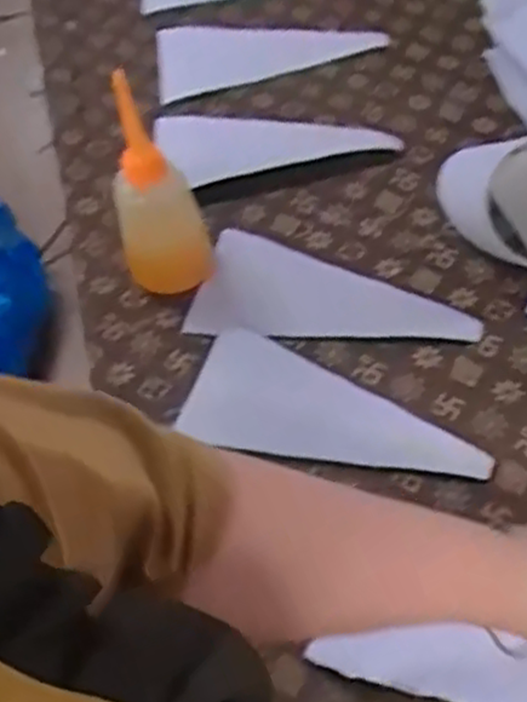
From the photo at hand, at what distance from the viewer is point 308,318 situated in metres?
0.624

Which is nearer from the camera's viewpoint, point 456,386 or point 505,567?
point 505,567

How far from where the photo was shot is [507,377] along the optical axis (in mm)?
596

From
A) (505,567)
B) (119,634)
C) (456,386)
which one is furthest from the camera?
(456,386)

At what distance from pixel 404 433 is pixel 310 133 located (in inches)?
12.36

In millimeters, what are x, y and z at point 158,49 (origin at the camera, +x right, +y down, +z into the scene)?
(-106, -306, 833)

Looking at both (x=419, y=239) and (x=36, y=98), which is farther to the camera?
(x=36, y=98)

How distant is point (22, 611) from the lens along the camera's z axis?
0.722ft

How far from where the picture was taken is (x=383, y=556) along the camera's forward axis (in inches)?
15.06

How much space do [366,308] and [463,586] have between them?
0.275m

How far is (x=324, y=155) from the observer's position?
720 mm

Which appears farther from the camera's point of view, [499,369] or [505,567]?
[499,369]

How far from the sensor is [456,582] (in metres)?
0.391

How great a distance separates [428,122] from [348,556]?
49.8cm

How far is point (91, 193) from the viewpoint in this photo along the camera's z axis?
2.394 ft

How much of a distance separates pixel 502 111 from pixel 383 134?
0.119 metres

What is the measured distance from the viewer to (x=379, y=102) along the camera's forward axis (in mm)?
768

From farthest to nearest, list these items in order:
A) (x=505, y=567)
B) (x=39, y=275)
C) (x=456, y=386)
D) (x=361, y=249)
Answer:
(x=39, y=275), (x=361, y=249), (x=456, y=386), (x=505, y=567)

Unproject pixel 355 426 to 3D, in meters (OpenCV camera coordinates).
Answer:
(0.067, 0.055, 0.570)

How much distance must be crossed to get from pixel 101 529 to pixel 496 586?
0.211 meters

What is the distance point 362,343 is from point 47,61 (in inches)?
18.65

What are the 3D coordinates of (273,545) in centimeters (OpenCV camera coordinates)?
(0.4, 8.9, 35.7)

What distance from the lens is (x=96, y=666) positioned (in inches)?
9.32
